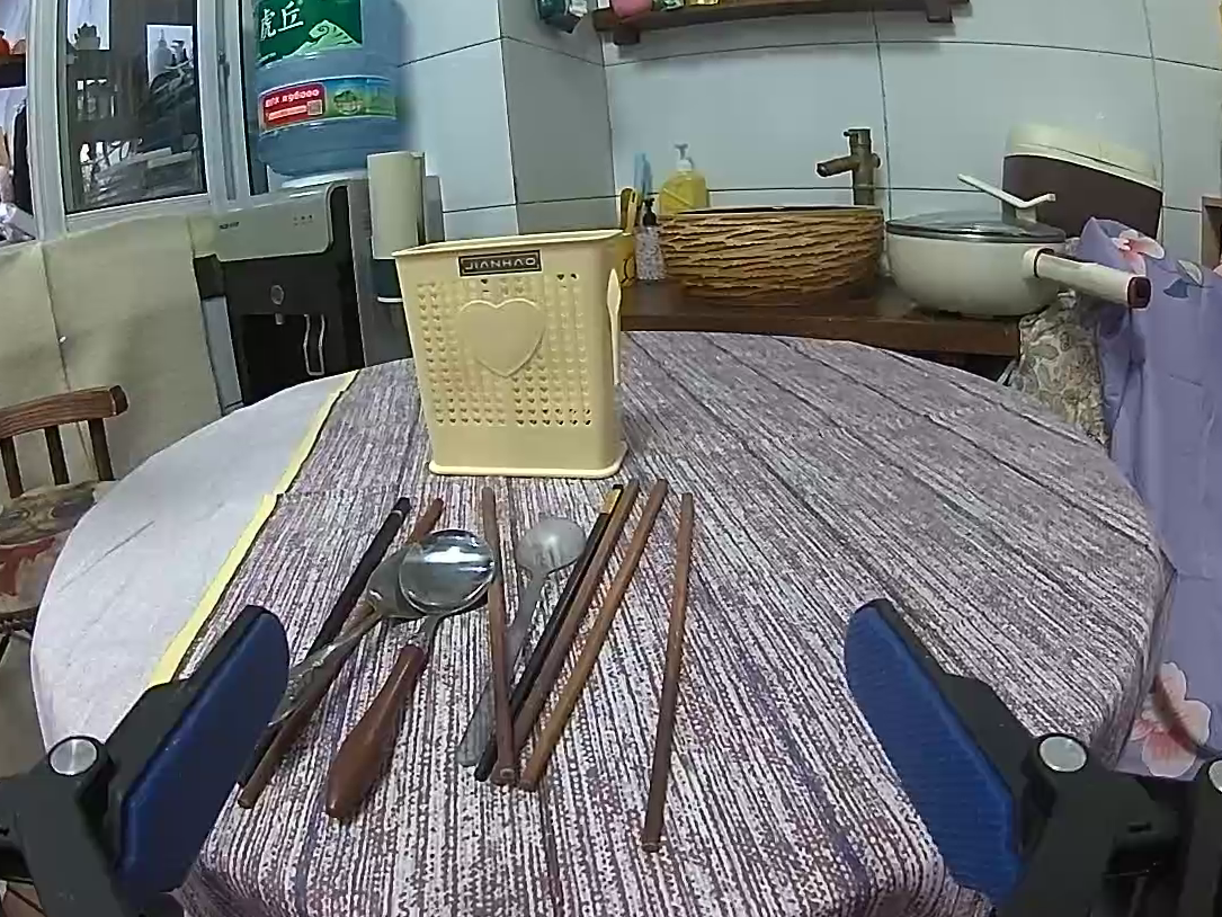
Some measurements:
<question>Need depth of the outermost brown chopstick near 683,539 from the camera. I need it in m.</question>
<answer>I'd estimate 0.357 metres.</answer>
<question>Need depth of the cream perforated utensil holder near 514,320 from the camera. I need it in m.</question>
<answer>I'd estimate 0.426 metres.</answer>
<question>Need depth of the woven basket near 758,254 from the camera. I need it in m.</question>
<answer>I'd estimate 0.951 metres.</answer>
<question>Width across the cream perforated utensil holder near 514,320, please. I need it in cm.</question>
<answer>Approximately 13.4 centimetres.</answer>
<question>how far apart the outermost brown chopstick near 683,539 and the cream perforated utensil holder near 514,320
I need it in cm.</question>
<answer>About 16.9 centimetres.</answer>
